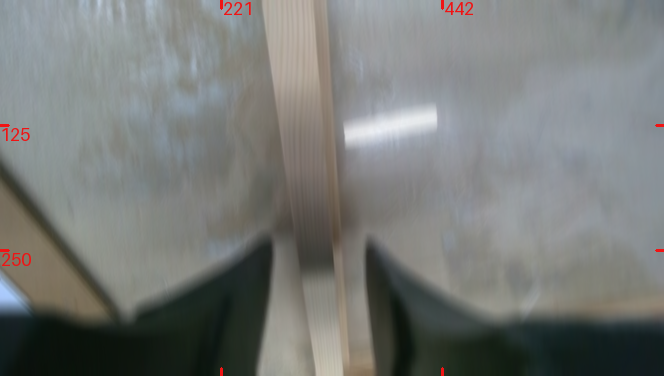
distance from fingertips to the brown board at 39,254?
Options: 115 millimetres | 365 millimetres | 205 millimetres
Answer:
115 millimetres
